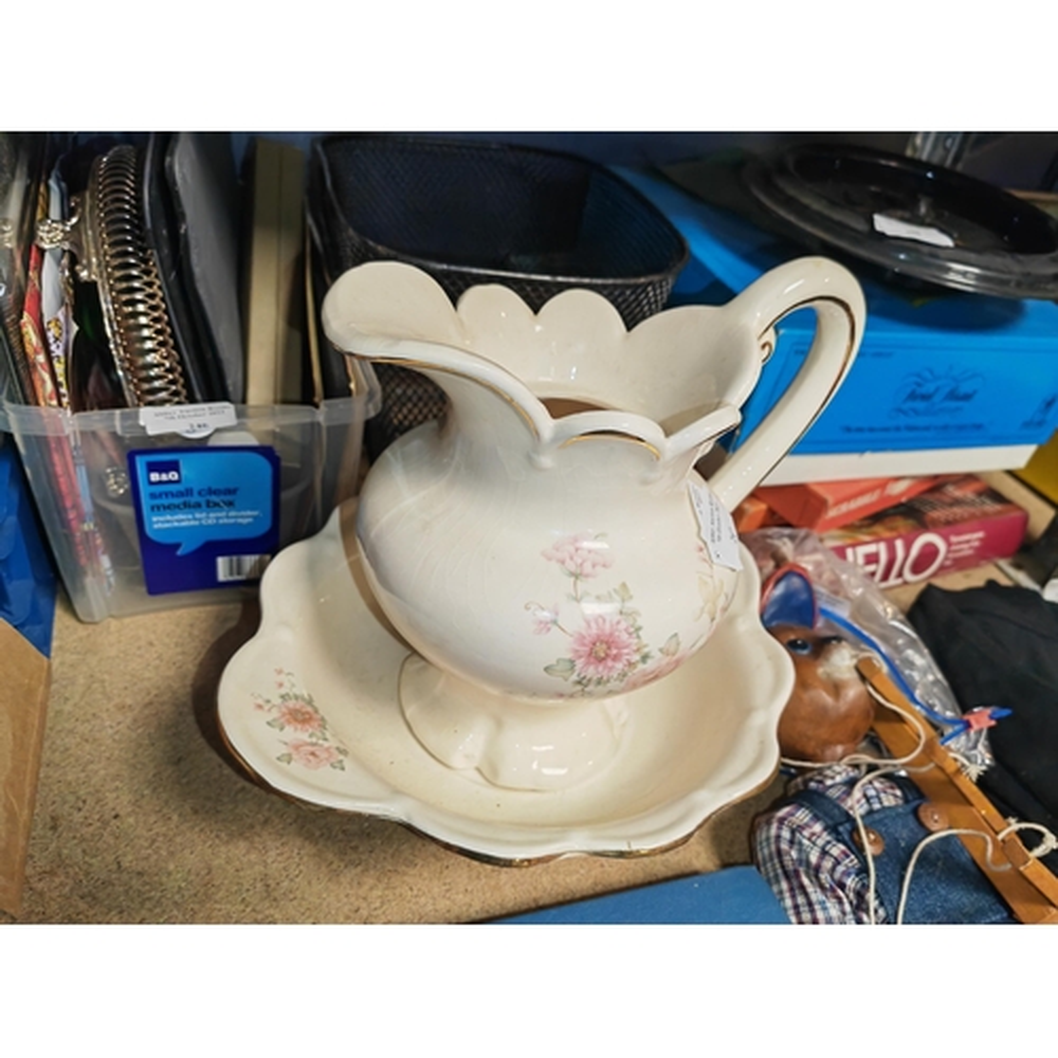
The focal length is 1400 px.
Looking at this photo, what's the depth of the ceramic wash bowl @ <388, 771>?
a: 1169 millimeters
b: 798 millimeters
b
Which has more distance from the camera: the plastic bag @ <870, 629> or point <157, 381>?
a: point <157, 381>
b: the plastic bag @ <870, 629>
b
Tell me which of the jug and bowl set @ <538, 570> and the brown wooden figurine @ <817, 673> is more distant from the lens.
a: the brown wooden figurine
b: the jug and bowl set
a
Checking: how far is point <316, 748> from my camera right now?
a: 752 millimeters
b: 520 millimeters
c: 360 millimeters
a
Does the black mesh basket @ <483, 231> sit beyond the 700 millimeters mark from the camera?
a: Yes
b: No
a
What's the distance from my viewpoint to point <303, 561>?
a: 867 millimeters
b: 505 millimeters
a
